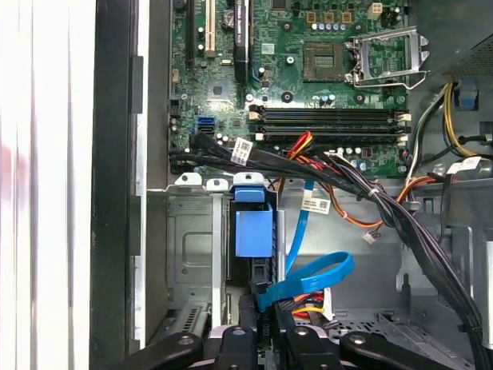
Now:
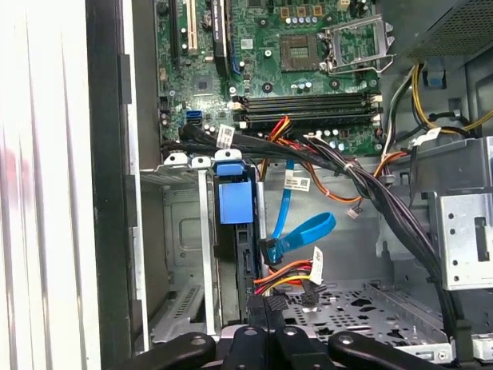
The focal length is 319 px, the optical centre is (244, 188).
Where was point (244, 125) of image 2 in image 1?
[260, 137]
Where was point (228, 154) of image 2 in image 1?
[248, 178]
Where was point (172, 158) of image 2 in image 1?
[185, 178]
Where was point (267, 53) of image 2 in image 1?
[289, 60]
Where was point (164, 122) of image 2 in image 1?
[174, 128]
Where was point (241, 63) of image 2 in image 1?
[261, 69]
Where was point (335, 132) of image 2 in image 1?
[357, 150]
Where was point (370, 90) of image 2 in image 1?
[398, 107]
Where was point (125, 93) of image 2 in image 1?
[135, 101]
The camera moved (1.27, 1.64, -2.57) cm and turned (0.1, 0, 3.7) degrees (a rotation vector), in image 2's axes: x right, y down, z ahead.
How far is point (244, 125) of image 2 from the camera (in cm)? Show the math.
Same point in image 1: (260, 137)
Lens distortion: small
With the camera's turn undone = (260, 137) rotated by (-0.1, 0, -3.7) degrees = (257, 137)
Shift in x = 257 - 244 = 13 px
Pixels from centre = 257 - 244 = 13 px
Depth = (focal length * move right - pixels from centre * move ahead) / shift = (319 * 1.27 - 13 * (-2.57)) / 13 = (405.13 - (-33.41)) / 13 = 438.54 / 13 = 33.7 cm
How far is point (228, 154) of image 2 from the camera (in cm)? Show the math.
Same point in image 1: (248, 178)
Lens distortion: small
With the camera's turn undone = (248, 178) rotated by (-0.1, 0, -3.7) degrees = (247, 178)
Shift in y = 178 - 154 = 24 px
Pixels from centre = 178 - 188 = -10 px
Depth = (focal length * move down - pixels from centre * move ahead) / shift = (319 * 1.64 - (-10) * (-2.57)) / 24 = (523.16 - 25.7) / 24 = 497.46 / 24 = 20.7 cm
